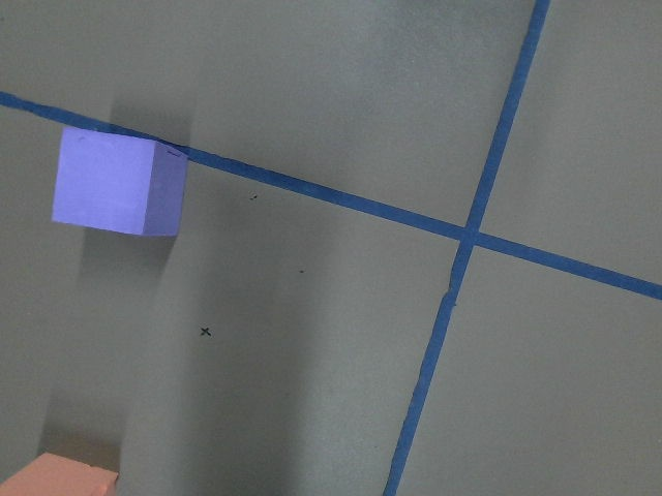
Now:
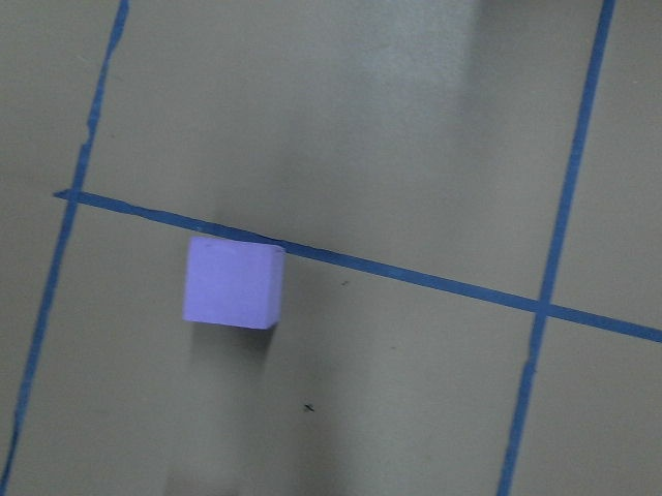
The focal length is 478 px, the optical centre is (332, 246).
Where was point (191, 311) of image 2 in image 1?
[61, 211]
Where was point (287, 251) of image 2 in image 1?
[190, 159]
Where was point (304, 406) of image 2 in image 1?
[201, 330]
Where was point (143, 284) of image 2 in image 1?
[30, 188]
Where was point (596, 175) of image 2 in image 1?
[540, 90]
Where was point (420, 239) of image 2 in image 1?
[338, 152]
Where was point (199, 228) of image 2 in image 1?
[93, 129]
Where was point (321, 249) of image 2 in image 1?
[228, 159]
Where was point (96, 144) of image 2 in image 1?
out of view
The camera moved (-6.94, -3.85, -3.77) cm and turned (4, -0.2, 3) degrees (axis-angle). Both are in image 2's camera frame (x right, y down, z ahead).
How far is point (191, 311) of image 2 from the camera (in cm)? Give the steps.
Match in image 1: (61, 211)
Lens distortion: small
With the camera's turn undone = (61, 211) rotated by (-4, 0.2, -3) degrees = (63, 259)
Shift in x = 63 - 191 = -128 px
Pixels from centre = 63 - 332 = -269 px
Depth = (focal length · move right - pixels from centre · move ahead) / shift = (478 · (-6.94) - (-269) · (-3.77)) / (-128) = (-3317.32 - 1014.13) / (-128) = -4331.45 / (-128) = 33.8 cm
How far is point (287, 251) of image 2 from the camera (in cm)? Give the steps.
Match in image 1: (190, 159)
Lens distortion: small
With the camera's turn undone = (190, 159) rotated by (-4, 0.2, -3) degrees = (190, 201)
Shift in x = 190 - 287 = -97 px
Pixels from centre = 190 - 332 = -142 px
Depth = (focal length · move right - pixels from centre · move ahead) / shift = (478 · (-6.94) - (-142) · (-3.77)) / (-97) = (-3317.32 - 535.34) / (-97) = -3852.66 / (-97) = 39.7 cm
